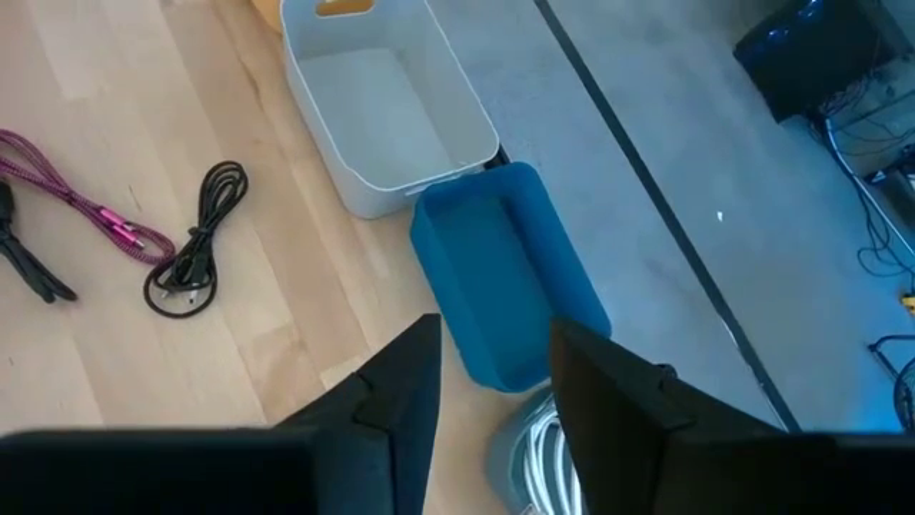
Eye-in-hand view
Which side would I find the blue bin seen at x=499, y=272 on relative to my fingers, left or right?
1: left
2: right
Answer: 2
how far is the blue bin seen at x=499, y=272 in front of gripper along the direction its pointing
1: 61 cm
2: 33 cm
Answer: 2
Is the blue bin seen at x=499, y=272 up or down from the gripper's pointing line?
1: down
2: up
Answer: 1
